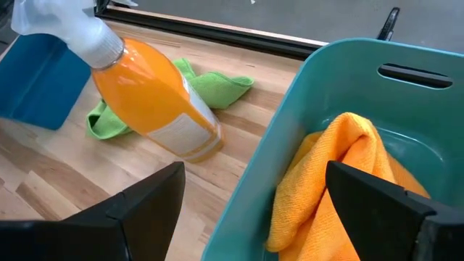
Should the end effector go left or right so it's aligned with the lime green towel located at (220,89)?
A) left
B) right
A)
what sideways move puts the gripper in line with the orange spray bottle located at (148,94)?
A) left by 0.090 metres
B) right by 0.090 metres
A)
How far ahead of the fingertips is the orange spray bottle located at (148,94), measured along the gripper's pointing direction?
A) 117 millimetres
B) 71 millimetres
A)
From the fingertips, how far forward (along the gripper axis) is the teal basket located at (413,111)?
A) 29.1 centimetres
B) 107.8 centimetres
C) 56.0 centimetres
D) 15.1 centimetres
D)
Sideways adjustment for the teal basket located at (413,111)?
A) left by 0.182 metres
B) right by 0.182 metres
B)
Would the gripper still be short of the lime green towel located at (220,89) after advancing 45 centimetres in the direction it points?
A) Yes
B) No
B)
